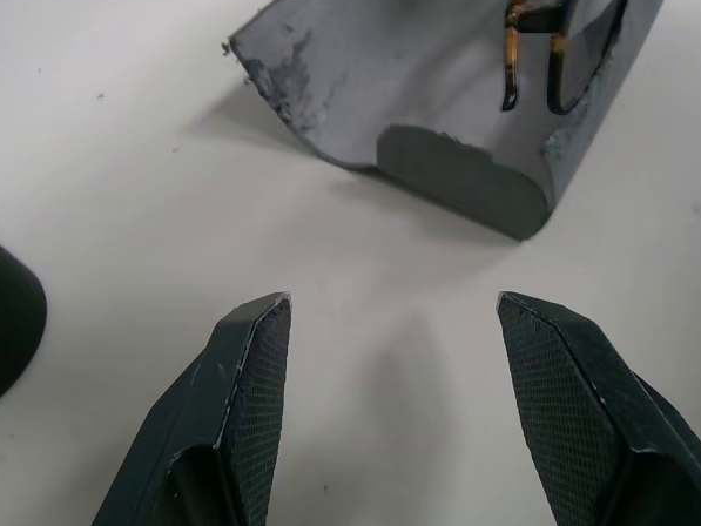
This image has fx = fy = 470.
<question>Depth to the spot at <350, 59>, please.</question>
<answer>Around 182 mm.</answer>
<question>Camera distance of the spot at <325, 1>?</question>
<answer>That's 172 mm.</answer>
<question>How far is the spot at <457, 508> from me, looking through this camera?</question>
<answer>The camera is 102 mm from the spot at <457, 508>.</answer>
<question>Tell me the distance from the camera to the spot at <430, 436>.</question>
<answer>112 mm.</answer>
<question>What depth does the camera see the spot at <433, 199> at?</question>
<answer>Around 153 mm.</answer>
